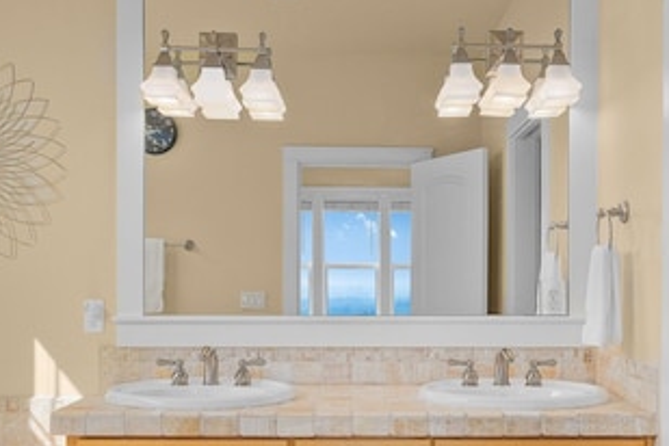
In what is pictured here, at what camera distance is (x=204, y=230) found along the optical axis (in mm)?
2874

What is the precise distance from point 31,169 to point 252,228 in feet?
2.42

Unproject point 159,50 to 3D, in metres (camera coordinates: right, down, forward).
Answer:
(-0.56, -0.55, 2.92)

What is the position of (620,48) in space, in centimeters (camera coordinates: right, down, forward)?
(86, -52, 270)

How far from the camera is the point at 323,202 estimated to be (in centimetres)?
289

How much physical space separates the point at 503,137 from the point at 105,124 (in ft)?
4.24

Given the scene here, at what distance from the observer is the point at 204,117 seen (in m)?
2.90

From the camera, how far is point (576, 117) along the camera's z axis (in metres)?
2.90

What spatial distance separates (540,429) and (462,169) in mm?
956

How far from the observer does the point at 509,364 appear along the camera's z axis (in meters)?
2.76

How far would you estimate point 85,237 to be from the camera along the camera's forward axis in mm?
2884

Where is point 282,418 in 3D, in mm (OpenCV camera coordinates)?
(-135, 511, 2266)

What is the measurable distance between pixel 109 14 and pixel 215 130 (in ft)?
1.68

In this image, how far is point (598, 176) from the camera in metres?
2.85

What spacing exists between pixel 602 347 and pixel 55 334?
174cm

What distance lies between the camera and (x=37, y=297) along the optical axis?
9.38ft

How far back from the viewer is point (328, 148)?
2.89 metres

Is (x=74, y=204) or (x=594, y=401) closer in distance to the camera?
(x=594, y=401)

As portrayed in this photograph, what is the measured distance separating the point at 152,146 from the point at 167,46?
1.06 ft

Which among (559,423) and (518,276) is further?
(518,276)

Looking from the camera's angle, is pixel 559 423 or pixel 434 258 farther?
pixel 434 258
